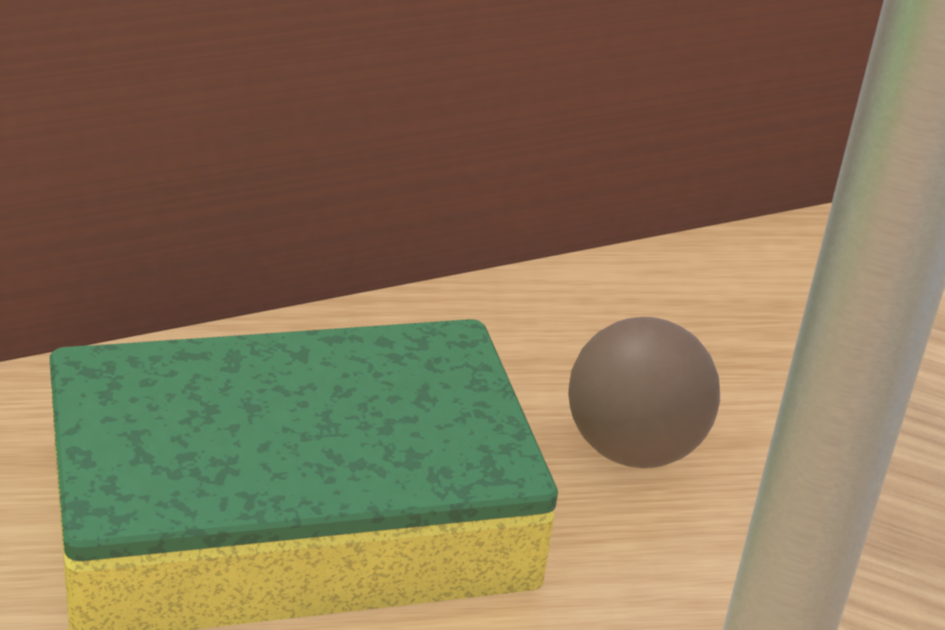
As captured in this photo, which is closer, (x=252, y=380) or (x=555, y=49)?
(x=252, y=380)

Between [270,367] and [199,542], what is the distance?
0.062 meters

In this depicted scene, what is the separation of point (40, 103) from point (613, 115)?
0.574 feet

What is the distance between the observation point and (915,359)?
0.793 feet

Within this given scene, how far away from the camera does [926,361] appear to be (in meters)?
0.480

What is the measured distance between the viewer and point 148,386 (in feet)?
1.291

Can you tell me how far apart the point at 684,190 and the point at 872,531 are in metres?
0.152

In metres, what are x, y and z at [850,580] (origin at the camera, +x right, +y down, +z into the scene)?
(0.062, 0.044, 0.268)

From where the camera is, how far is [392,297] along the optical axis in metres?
0.491

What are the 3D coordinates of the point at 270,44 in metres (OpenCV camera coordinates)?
(-0.053, -0.071, 0.430)

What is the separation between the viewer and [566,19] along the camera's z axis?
1.539ft

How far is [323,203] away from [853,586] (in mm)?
181

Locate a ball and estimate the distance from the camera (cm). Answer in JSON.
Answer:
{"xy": [644, 392], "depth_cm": 41.1}

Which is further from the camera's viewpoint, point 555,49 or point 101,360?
point 555,49

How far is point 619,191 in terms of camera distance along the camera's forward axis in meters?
0.516

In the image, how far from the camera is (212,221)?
1.486ft

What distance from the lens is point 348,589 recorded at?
14.77 inches

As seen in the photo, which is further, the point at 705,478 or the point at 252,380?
the point at 705,478
